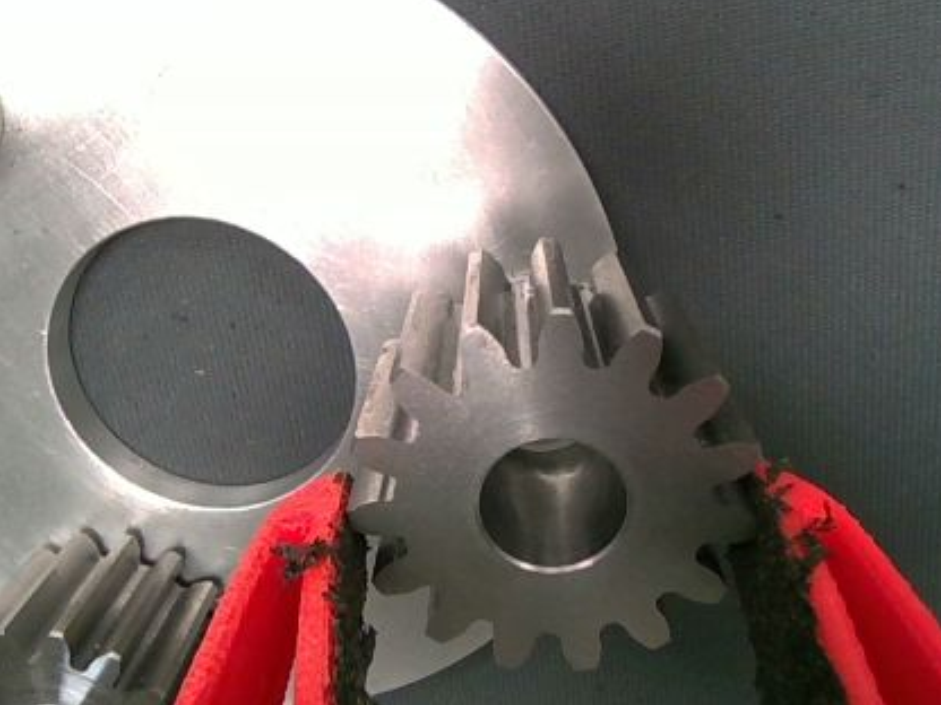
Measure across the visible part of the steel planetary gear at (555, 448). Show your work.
Physical size ≈ 4.5 cm
Endpoints: (509, 662), (596, 265)
Apparent size = √((596 − 509)² + (662 − 265)²) = 406 px
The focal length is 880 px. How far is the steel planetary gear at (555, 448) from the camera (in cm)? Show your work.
Distance = focal length × physical size / apparent size = 880 × 4.5 / 406 = 9.8 cm
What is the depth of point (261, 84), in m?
0.124
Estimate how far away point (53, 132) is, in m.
0.127
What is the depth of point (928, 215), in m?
0.132
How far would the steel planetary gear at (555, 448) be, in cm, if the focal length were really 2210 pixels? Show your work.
Distance = focal length × physical size / apparent size = 2210 × 4.5 / 406 = 24.5 cm
